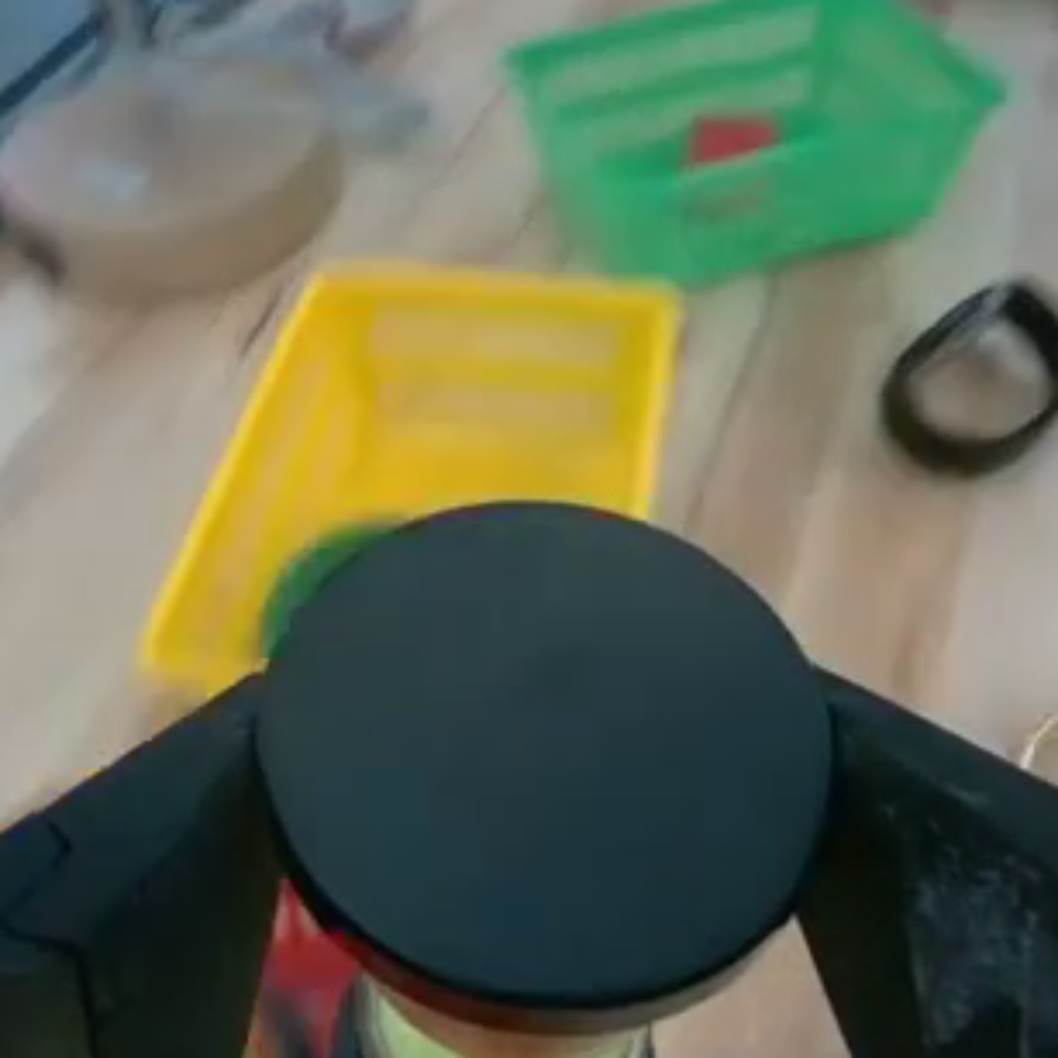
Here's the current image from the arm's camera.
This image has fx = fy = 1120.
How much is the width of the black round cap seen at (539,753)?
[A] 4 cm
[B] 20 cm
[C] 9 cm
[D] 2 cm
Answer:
A
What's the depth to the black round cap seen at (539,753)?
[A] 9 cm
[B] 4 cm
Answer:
A
